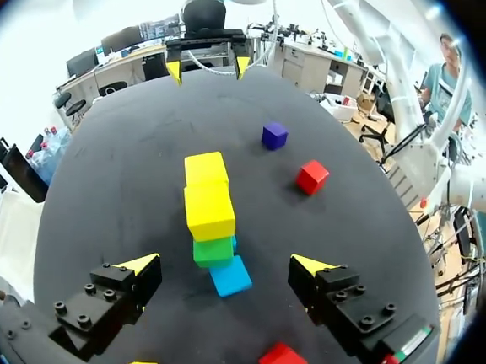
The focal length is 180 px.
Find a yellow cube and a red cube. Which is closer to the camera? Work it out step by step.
Yellow cube: at (209, 207), depth ≈ 11.3 cm
Red cube: at (312, 176), depth ≈ 20.4 cm
Depths: 11.3 < 20.4
Closer to the camera: yellow cube
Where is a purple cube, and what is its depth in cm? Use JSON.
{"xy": [275, 133], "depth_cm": 25.3}
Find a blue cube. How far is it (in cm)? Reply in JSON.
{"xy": [231, 279], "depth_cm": 14.0}
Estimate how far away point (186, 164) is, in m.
0.136
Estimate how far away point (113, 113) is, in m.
0.392
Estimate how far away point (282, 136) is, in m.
0.258
